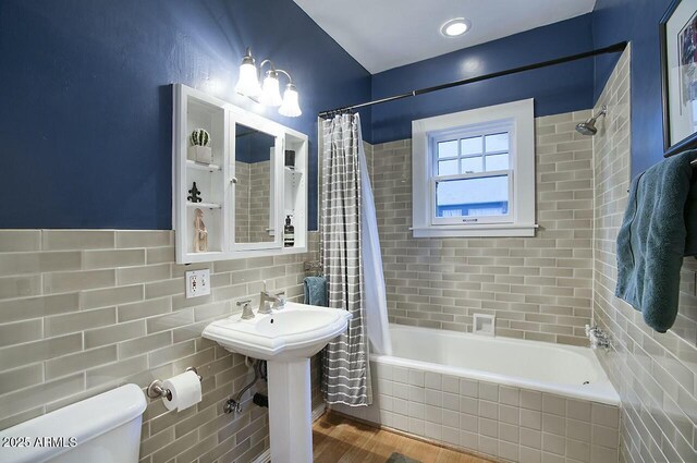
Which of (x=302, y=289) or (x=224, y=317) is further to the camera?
(x=302, y=289)

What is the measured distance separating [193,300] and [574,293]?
2.57 meters

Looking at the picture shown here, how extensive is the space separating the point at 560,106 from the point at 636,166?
1178 mm

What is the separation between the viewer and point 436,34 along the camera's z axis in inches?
95.0

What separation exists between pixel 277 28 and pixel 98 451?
2257mm

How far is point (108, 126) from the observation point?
1144mm

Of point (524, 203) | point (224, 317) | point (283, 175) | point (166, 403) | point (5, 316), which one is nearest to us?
point (5, 316)

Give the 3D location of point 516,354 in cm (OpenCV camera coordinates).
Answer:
(131, 96, 237)

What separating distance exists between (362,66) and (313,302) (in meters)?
2.22

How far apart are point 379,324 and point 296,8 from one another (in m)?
2.32

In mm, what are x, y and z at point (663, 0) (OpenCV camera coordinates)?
(1095, -802, 1058)

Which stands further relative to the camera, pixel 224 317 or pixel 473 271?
pixel 473 271

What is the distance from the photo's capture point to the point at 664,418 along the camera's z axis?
104cm

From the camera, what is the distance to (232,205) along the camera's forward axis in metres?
1.60

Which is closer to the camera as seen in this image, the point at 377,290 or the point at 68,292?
the point at 68,292

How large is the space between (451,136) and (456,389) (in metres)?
2.03

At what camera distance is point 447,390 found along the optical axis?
1911 millimetres

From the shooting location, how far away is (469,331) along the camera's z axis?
260cm

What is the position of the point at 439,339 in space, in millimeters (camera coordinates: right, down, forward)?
(794, 941, 2656)

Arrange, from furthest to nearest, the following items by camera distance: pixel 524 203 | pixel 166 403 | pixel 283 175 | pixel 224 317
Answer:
1. pixel 524 203
2. pixel 283 175
3. pixel 224 317
4. pixel 166 403

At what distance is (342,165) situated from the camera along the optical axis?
7.20 ft

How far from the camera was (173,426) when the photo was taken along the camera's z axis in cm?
134

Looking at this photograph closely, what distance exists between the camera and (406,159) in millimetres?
2850
